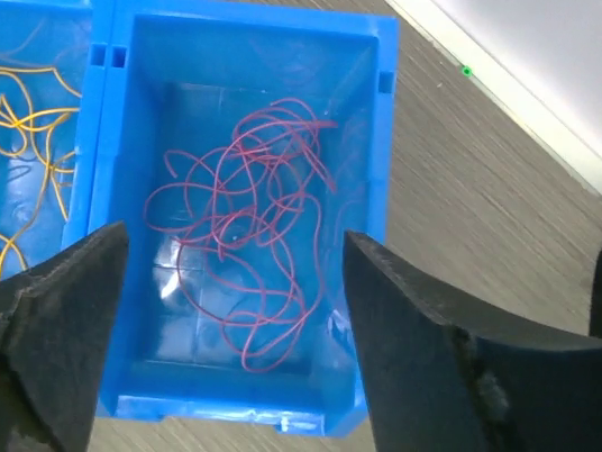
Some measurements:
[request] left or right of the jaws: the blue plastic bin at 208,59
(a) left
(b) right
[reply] (a)
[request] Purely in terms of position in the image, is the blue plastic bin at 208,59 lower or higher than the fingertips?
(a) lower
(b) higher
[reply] (b)
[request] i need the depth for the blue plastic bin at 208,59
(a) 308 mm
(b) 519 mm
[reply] (a)
